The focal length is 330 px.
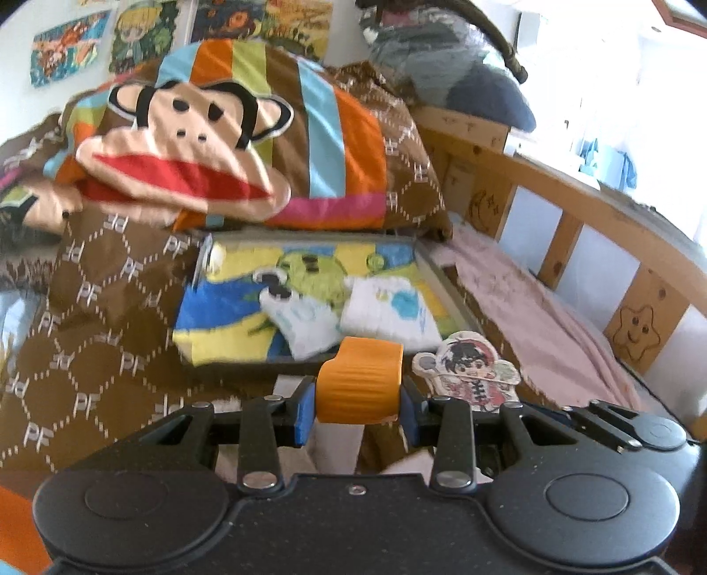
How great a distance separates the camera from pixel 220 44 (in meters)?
0.514

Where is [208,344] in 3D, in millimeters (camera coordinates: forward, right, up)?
(331, -162, -42)

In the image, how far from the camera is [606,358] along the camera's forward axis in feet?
1.319

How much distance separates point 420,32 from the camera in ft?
2.624

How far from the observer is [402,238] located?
569mm

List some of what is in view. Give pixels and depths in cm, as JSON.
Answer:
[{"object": "tray", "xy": [446, 288], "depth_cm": 48.7}]

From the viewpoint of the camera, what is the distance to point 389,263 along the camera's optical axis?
54.7 cm

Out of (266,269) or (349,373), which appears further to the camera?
(266,269)

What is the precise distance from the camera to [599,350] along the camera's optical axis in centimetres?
41.7

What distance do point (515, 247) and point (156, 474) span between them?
29.84 inches

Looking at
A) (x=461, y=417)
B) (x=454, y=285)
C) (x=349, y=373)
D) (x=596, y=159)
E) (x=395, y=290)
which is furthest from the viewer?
(x=596, y=159)

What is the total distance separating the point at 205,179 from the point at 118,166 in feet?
0.466

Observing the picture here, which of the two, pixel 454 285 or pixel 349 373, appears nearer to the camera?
pixel 349 373

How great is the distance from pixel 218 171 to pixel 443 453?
0.499 meters

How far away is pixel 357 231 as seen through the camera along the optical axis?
22.23 inches

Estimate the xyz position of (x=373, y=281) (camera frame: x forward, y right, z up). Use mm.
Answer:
(426, 20, 30)

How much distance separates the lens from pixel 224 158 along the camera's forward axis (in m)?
0.441

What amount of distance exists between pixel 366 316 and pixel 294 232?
21.6cm
